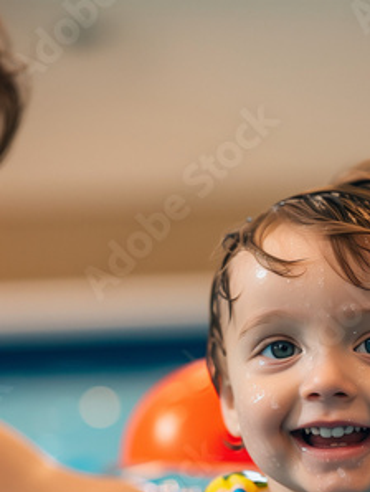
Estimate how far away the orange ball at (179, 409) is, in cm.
137.6
